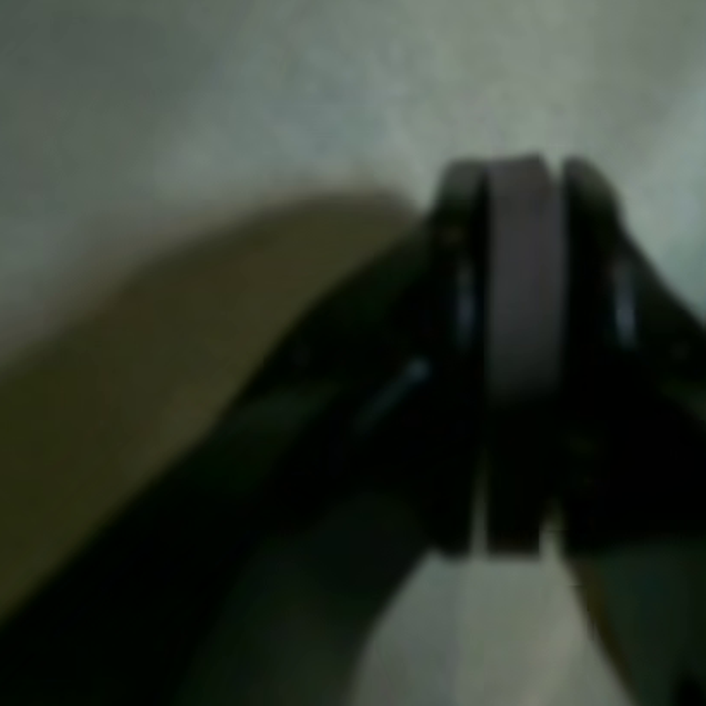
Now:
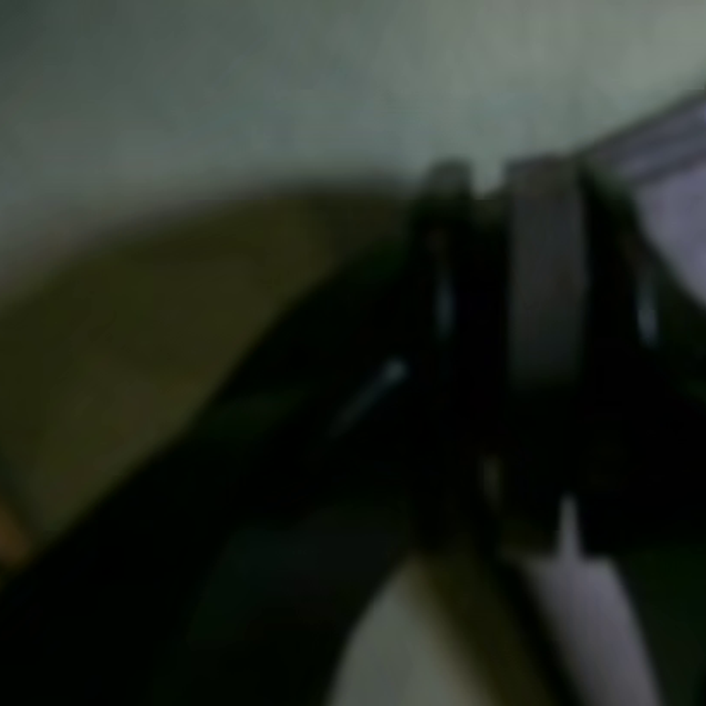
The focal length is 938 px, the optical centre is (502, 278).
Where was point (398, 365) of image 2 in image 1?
on the gripper
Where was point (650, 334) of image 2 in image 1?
on the gripper
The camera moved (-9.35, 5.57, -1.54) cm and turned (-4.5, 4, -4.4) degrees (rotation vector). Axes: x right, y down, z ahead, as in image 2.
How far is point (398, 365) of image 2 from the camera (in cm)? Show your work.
Same point in image 1: it moves with the camera, so can't triangulate
Depth ≈ 8.3 cm
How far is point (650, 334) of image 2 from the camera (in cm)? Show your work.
Same point in image 1: it moves with the camera, so can't triangulate
Depth ≈ 8.6 cm
